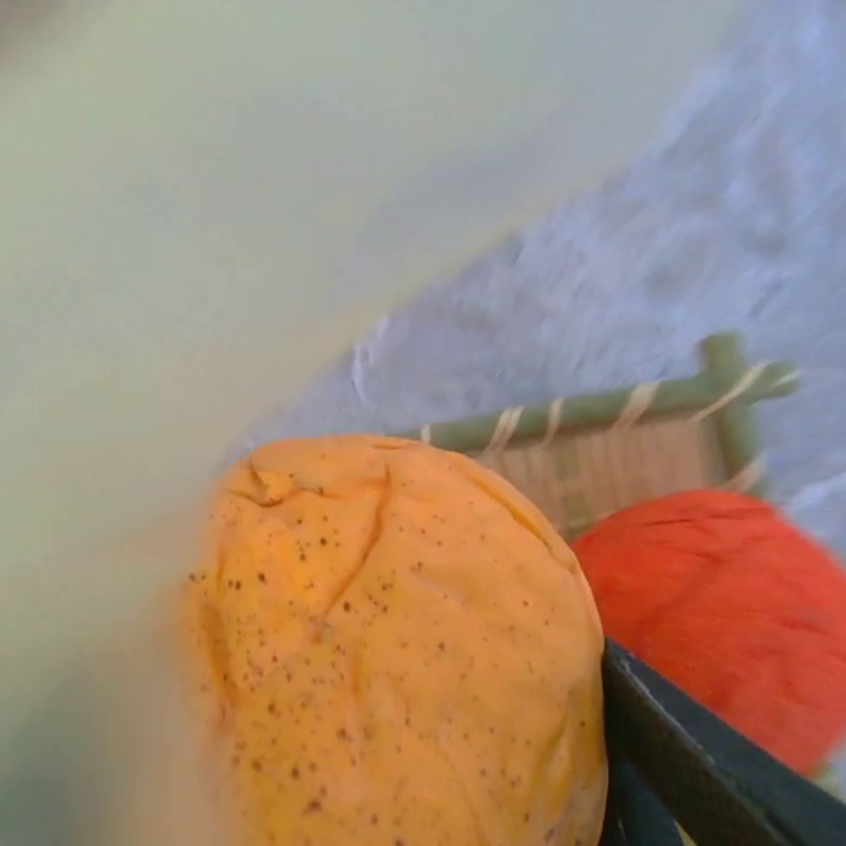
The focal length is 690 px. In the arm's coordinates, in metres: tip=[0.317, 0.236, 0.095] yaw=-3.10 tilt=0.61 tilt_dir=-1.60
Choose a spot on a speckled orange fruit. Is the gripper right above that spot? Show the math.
Speckled orange fruit: pixel (402, 653)
Spot straight below the gripper: (342, 675)
Error right in the picture ≈ 0.005 m
Error up in the picture ≈ 0.007 m
Picture right, in the arm's axes = (cos(yaw), sin(yaw)) = (cos(-3.10), sin(-3.10)) = (-0.999, -0.042)
Picture up, in the arm's axes = (-sin(yaw), cos(yaw)) = (0.042, -0.999)
Move = error right * picture right + error up * picture up = 0.005 * (-0.999, -0.042) + 0.007 * (0.042, -0.999) = (-0.005, -0.007) m
Goal = tip + move = (0.317, 0.236) + (-0.005, -0.007) = (0.312, 0.229) m
Length of the move = sqrt((-0.005)^2 + (-0.007)^2) = 0.009 m
Lined up (within 0.02 m)? 0.009 < 0.02, so yes
